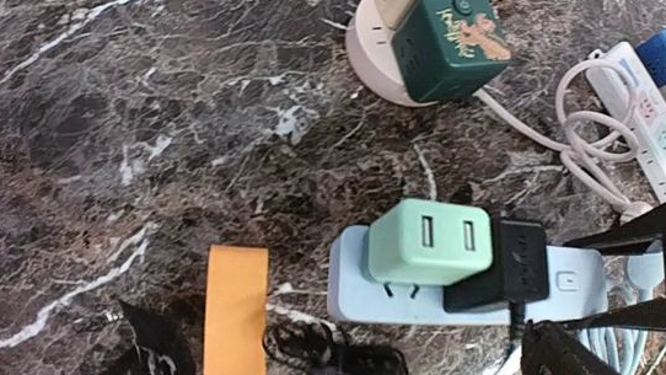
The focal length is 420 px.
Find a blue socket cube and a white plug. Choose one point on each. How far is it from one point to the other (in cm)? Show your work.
Blue socket cube: at (665, 54), depth ≈ 40.3 cm
White plug: at (368, 41), depth ≈ 30.2 cm
Offset in the image plane ≈ 35.9 cm
Depth offset = 40.3 − 30.2 = 10.1 cm
Total distance = √(offset in the image plane² + depth offset²) = √(35.9² + 10.1²) = 37.3 cm
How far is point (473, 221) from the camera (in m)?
0.159
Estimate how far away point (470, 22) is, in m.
0.257
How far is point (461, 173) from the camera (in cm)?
32.0
